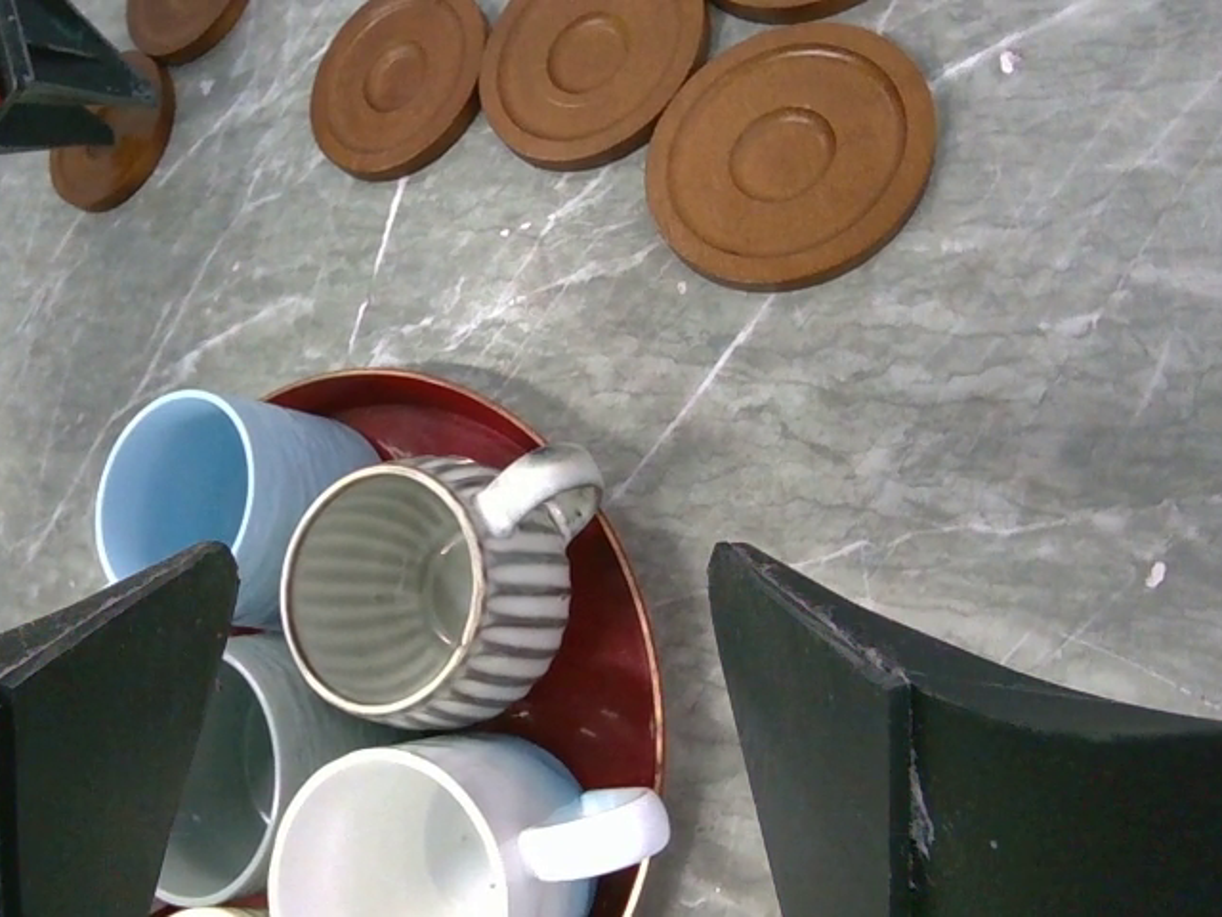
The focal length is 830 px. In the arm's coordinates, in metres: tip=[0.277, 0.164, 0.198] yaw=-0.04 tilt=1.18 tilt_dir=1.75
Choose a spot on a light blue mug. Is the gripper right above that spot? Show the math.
Light blue mug: at (264, 444)
Where the gripper would land: (727, 617)
Gap right in the image ≈ -0.153 m
Gap up in the image ≈ 0.066 m
Image right, in the arm's axes = (cos(yaw), sin(yaw)) = (cos(-0.04), sin(-0.04)) = (0.999, -0.040)
Image up, in the arm's axes = (-sin(yaw), cos(yaw)) = (0.040, 0.999)
Move = gap right × image right + gap up × image up = -0.153 × (0.999, -0.040) + 0.066 × (0.040, 0.999) = (-0.150, 0.072) m
Goal = tip + move = (0.277, 0.164) + (-0.150, 0.072) = (0.127, 0.236) m
Distance to move = √((-0.150)² + 0.072²) = 0.166 m
Lined up (within 0.02 m)? 0.166 ≥ 0.02, so no
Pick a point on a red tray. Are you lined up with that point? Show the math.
Red tray: at (590, 711)
Where the gripper would land: (727, 617)
Gap right in the image ≈ -0.055 m
Gap up in the image ≈ -0.035 m
Image right, in the arm's axes = (cos(yaw), sin(yaw)) = (cos(-0.04), sin(-0.04)) = (0.999, -0.040)
Image up, in the arm's axes = (-sin(yaw), cos(yaw)) = (0.040, 0.999)
Move = gap right × image right + gap up × image up = -0.055 × (0.999, -0.040) + (-0.035) × (0.040, 0.999) = (-0.056, -0.033) m
Goal = tip + move = (0.277, 0.164) + (-0.056, -0.033) = (0.221, 0.131) m
Distance to move = √((-0.056)² + (-0.033)²) = 0.065 m
Lined up (within 0.02 m)? 0.065 ≥ 0.02, so no
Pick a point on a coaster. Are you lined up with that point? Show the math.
Coaster: at (793, 148)
Where the gripper would land: (727, 617)
Gap right in the image ≈ 0.041 m
Gap up in the image ≈ 0.180 m
Image right, in the arm's axes = (cos(yaw), sin(yaw)) = (cos(-0.04), sin(-0.04)) = (0.999, -0.040)
Image up, in the arm's axes = (-sin(yaw), cos(yaw)) = (0.040, 0.999)
Move = gap right × image right + gap up × image up = 0.041 × (0.999, -0.040) + 0.180 × (0.040, 0.999) = (0.048, 0.178) m
Goal = tip + move = (0.277, 0.164) + (0.048, 0.178) = (0.325, 0.342) m
Distance to move = √(0.048² + 0.178²) = 0.184 m
Lined up (within 0.02 m)? 0.184 ≥ 0.02, so no
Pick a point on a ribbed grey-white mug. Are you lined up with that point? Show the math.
Ribbed grey-white mug: at (428, 568)
Where the gripper would land: (727, 617)
Gap right in the image ≈ -0.117 m
Gap up in the image ≈ 0.022 m
Image right, in the arm's axes = (cos(yaw), sin(yaw)) = (cos(-0.04), sin(-0.04)) = (0.999, -0.040)
Image up, in the arm's axes = (-sin(yaw), cos(yaw)) = (0.040, 0.999)
Move = gap right × image right + gap up × image up = -0.117 × (0.999, -0.040) + 0.022 × (0.040, 0.999) = (-0.116, 0.027) m
Goal = tip + move = (0.277, 0.164) + (-0.116, 0.027) = (0.161, 0.191) m
Distance to move = √((-0.116)² + 0.027²) = 0.119 m
Lined up (within 0.02 m)? 0.119 ≥ 0.02, so no
